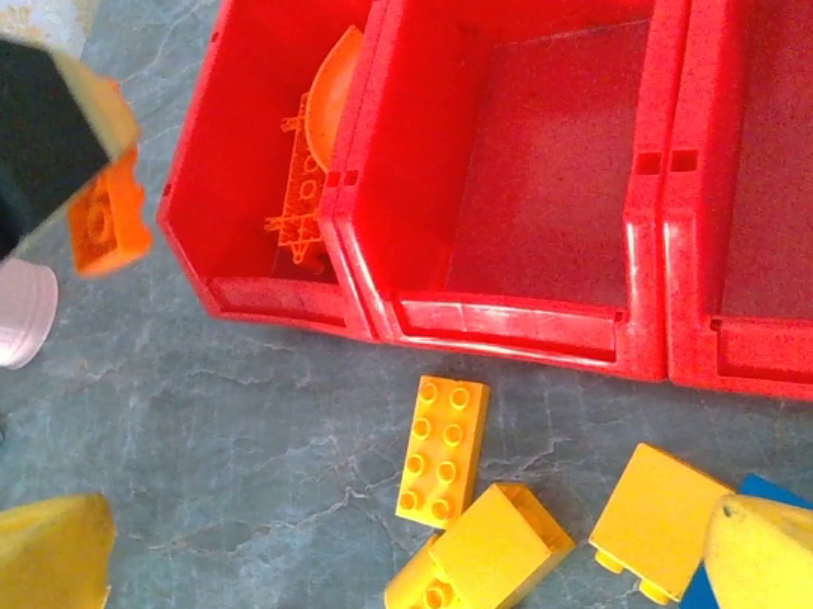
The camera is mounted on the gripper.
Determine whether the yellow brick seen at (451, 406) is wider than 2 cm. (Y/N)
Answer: Y
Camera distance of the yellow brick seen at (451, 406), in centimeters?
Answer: 26.2 cm
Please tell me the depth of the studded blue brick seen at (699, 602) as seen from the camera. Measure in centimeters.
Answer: 17.7 cm
